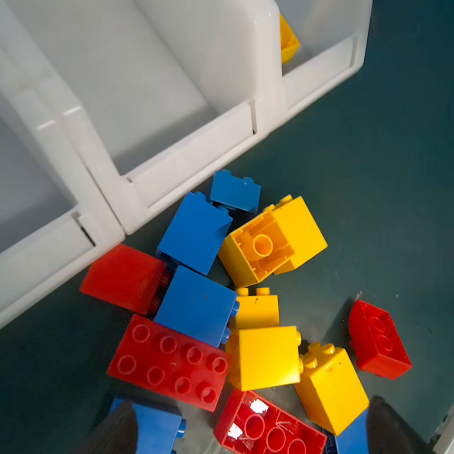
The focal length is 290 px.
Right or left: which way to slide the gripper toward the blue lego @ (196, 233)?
To grasp the blue lego @ (196, 233), the jaws have to slide left.
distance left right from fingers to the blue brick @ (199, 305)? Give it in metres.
To be in line with the blue brick @ (199, 305), the fingertips should slide 0.027 metres left.
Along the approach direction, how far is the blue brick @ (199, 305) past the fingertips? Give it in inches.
The along-axis distance from the fingertips to the blue brick @ (199, 305) works out to 2.7 inches.
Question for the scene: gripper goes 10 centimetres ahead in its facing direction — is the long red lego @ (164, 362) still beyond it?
nope
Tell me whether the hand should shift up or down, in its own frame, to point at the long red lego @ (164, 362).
In the gripper's own frame, the vertical direction toward the long red lego @ (164, 362) is down.
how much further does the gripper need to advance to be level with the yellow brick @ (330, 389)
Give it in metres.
Projected onto the approach axis, the distance from the fingertips to the yellow brick @ (330, 389) comes to 0.063 metres.
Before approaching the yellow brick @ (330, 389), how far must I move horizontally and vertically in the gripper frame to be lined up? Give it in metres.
Aligning the claw with the yellow brick @ (330, 389) in gripper coordinates takes 0.052 metres right and 0.076 metres down.
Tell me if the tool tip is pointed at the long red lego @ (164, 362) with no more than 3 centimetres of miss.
nope
